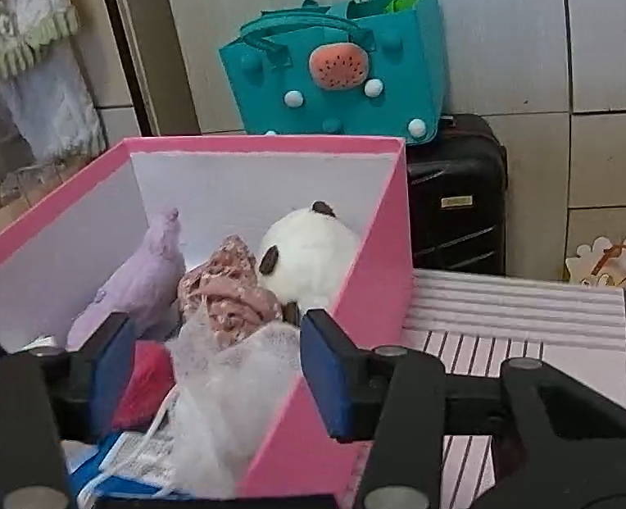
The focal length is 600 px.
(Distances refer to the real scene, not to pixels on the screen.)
Say how far point <394, 79> is from point <215, 83>.
Answer: Measured point to point, point <394, 79> and point <215, 83> are 410 mm apart.
What's the 3D distance point <453, 266> to point <584, 72>?
Answer: The real-world distance between point <453, 266> and point <584, 72> is approximately 409 mm.
depth from camera for point <453, 266>
Answer: Point <453, 266> lies at roughly 949 mm from the camera.
I'm checking: point <11, 103> further than 2200 mm from the camera?
Answer: no
Could you estimate how much farther point <584, 72> is from the camera than point <124, 440>?
Answer: The front-to-back separation from point <124, 440> back to point <584, 72> is 652 mm.
